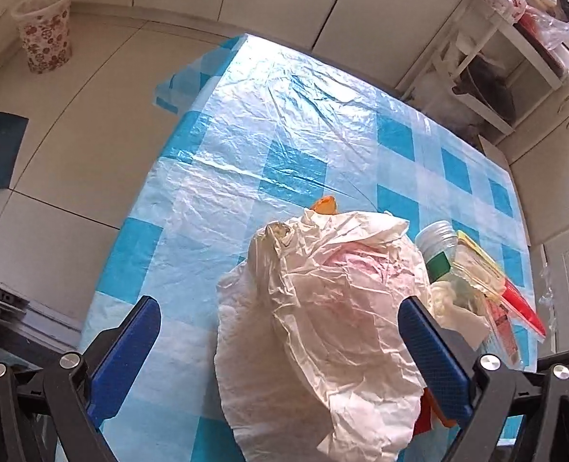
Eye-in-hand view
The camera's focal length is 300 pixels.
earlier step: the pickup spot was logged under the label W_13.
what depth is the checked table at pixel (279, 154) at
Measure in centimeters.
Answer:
25.2 centimetres from the camera.
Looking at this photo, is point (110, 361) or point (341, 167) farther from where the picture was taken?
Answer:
The more distant is point (341, 167).
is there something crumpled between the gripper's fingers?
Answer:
yes, there is
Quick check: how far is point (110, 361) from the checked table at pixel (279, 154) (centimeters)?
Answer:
Roughly 21.6 centimetres.
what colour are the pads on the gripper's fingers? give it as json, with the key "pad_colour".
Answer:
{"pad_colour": "blue"}
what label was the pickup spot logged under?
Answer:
the pickup spot was logged under W_13.
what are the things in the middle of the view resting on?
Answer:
they're on a surface covered with a shiny blue and white checked sheet.
